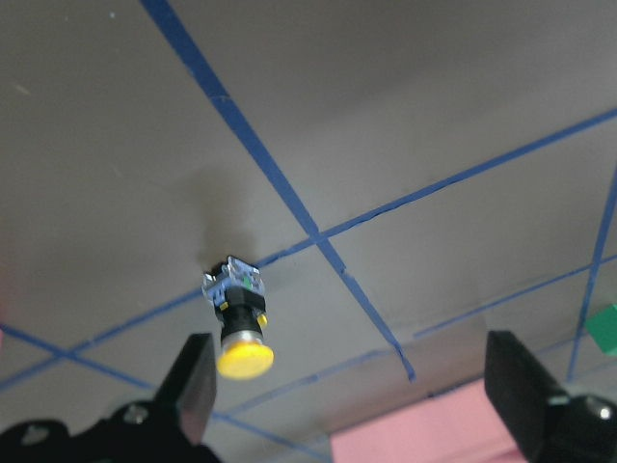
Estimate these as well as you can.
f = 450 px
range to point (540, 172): 32 cm.
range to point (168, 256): 31 cm.
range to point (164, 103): 22 cm.
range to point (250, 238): 32 cm.
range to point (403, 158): 28 cm.
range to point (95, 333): 37 cm.
